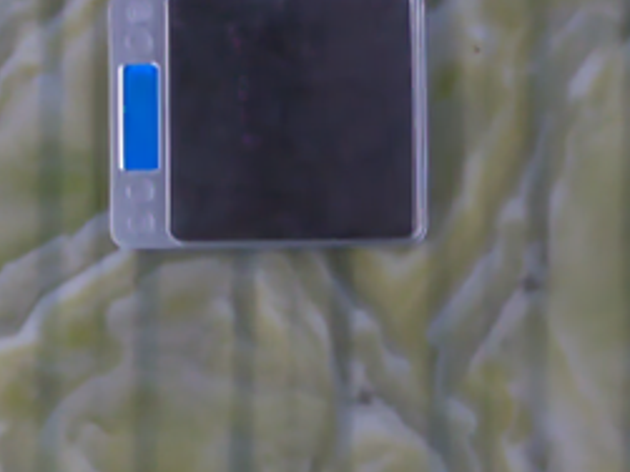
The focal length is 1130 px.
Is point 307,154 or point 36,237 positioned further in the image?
point 36,237

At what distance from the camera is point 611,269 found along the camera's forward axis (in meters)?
0.45

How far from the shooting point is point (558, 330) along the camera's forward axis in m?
0.45

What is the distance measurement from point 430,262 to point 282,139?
7.8 centimetres

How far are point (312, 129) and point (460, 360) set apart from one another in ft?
0.36

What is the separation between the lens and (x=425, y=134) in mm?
455

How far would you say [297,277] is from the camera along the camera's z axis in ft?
1.55

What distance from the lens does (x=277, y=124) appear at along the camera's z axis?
1.502 feet

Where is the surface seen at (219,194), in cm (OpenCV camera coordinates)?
(-3.8, -1.7, 46.1)

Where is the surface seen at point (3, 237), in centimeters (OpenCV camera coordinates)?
(-12.8, 0.1, 49.2)

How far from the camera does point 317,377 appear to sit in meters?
0.47

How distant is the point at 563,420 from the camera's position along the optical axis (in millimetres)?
452

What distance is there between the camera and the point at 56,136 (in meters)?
0.49

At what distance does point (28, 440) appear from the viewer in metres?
0.49

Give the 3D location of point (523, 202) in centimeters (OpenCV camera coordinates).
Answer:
(8.5, -1.4, 45.7)

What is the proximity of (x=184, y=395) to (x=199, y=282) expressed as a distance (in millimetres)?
47

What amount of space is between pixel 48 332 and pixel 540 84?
227 millimetres

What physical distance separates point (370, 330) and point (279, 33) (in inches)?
4.93

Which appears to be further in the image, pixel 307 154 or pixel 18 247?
pixel 18 247

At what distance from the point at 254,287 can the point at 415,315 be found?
0.07 m
